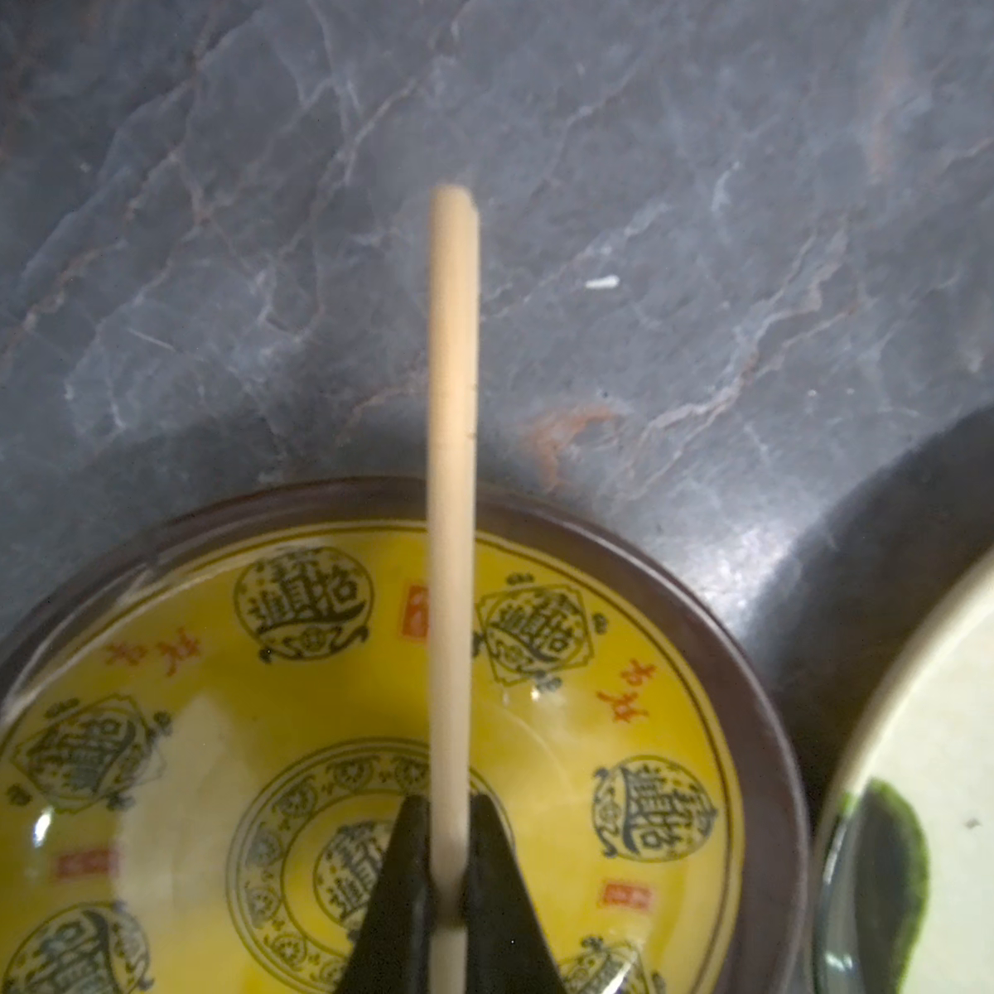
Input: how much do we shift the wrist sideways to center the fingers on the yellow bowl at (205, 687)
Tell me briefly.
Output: Close to 1.6 inches to the left.
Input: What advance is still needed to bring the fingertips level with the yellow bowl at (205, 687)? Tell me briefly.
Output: 0.3 inches along the approach axis.
